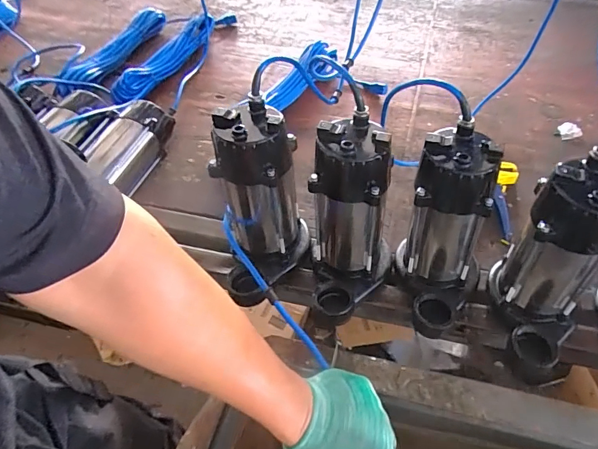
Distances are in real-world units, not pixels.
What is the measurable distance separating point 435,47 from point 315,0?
1.312 feet

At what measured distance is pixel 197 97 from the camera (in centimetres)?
91.2

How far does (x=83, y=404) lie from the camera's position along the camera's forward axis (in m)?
0.537

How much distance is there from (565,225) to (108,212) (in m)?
0.411

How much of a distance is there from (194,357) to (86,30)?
1.095m

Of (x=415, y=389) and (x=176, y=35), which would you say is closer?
(x=415, y=389)

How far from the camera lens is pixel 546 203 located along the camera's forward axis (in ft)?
1.333

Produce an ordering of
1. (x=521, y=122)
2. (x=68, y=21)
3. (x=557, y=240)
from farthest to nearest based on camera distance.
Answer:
(x=68, y=21) → (x=521, y=122) → (x=557, y=240)

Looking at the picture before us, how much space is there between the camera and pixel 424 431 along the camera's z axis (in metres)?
0.580

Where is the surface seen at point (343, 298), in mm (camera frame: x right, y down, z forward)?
(66, 104, 589)

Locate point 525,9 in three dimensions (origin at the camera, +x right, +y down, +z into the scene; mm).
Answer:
(612, -582, 1035)

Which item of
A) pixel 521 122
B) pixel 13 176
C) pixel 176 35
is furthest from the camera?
pixel 176 35

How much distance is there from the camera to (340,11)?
3.553 feet

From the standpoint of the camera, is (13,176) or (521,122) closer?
(13,176)

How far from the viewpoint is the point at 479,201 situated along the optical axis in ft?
1.421

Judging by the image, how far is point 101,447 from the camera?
20.95 inches

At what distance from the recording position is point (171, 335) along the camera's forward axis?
1.045 ft

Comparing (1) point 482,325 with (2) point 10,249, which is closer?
(2) point 10,249

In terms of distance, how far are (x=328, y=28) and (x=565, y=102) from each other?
0.597m

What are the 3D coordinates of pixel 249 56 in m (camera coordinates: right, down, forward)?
(-0.114, -0.404, 1.000)

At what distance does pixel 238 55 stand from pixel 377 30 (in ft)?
1.169

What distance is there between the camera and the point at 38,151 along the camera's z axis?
0.258 m

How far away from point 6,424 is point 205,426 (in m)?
0.205
